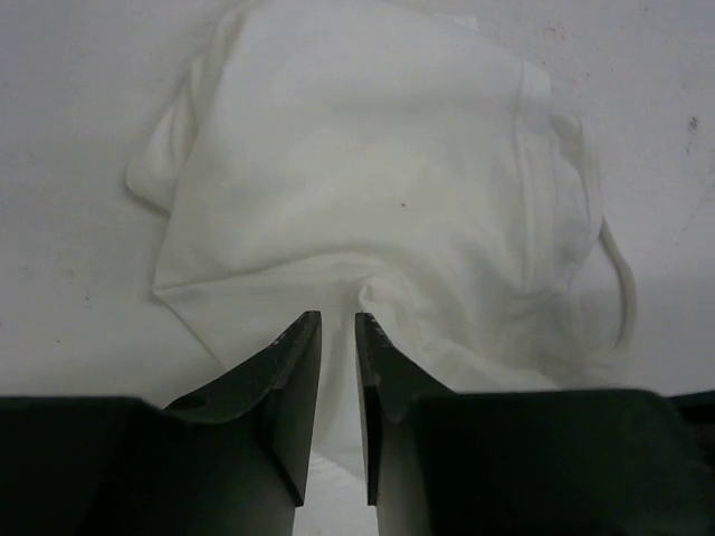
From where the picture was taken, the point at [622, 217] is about 24.8 cm away.
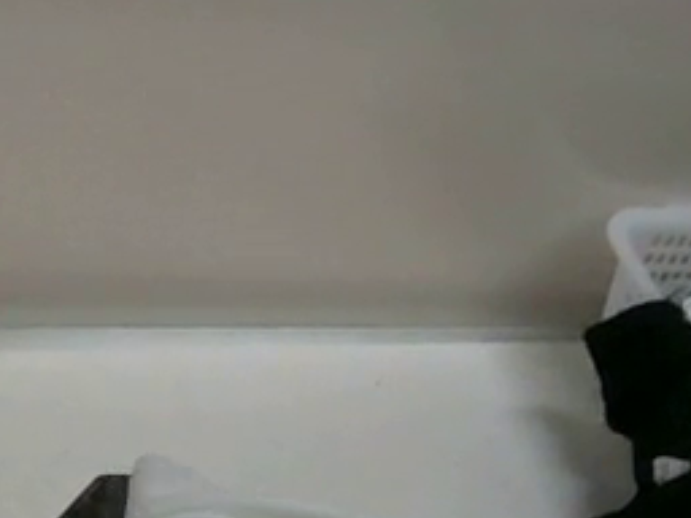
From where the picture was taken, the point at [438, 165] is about 65.9 cm away.
